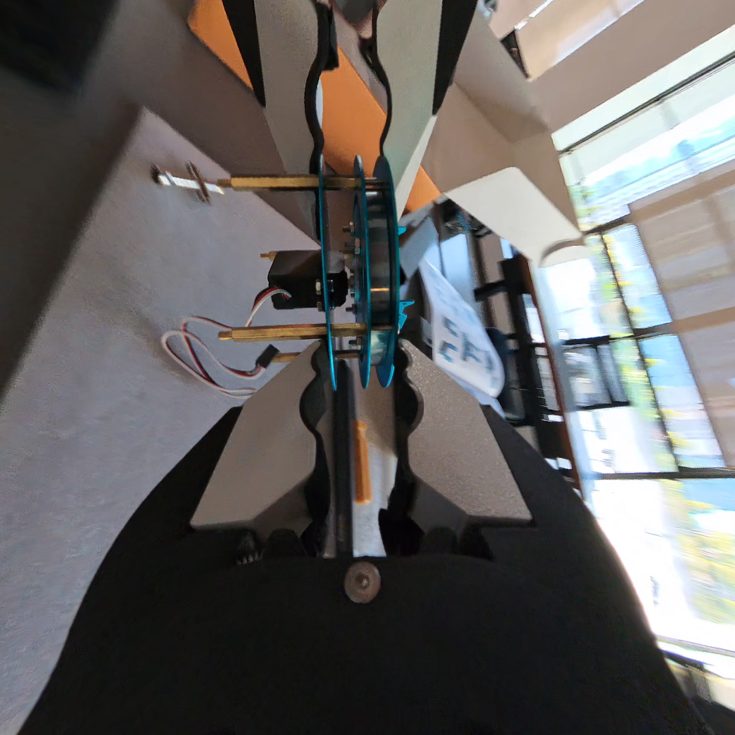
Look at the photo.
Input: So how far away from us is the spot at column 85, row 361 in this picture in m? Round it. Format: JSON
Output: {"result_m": 0.15}
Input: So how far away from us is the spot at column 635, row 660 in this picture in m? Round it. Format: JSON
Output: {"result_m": 0.05}
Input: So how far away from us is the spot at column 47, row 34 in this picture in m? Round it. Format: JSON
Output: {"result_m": 0.15}
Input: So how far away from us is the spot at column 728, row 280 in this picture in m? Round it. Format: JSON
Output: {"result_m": 2.55}
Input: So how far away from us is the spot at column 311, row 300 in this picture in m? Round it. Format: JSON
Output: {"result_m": 0.16}
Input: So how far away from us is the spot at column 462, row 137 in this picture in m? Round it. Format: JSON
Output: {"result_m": 0.51}
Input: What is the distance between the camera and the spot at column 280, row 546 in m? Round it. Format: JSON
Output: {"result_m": 0.06}
